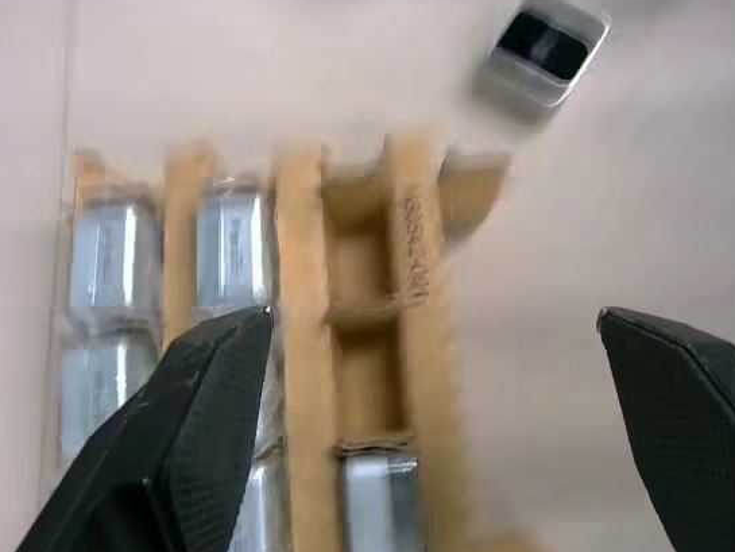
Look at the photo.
<question>Is the surface at x=650, y=392 farther from the camera than the surface at x=368, y=500?</question>
<answer>No</answer>
<question>Seen from the camera, which is farther off, the surface at x=626, y=324 or the surface at x=395, y=442? Reply in plain English.</question>
<answer>Of the surface at x=626, y=324 and the surface at x=395, y=442, the more distant from the viewpoint is the surface at x=395, y=442.</answer>
<question>So how far away from us is the surface at x=424, y=444 in this picture (cm)? Reply in plain English.</question>
<answer>From where the picture was taken, the surface at x=424, y=444 is about 17.5 cm away.</answer>
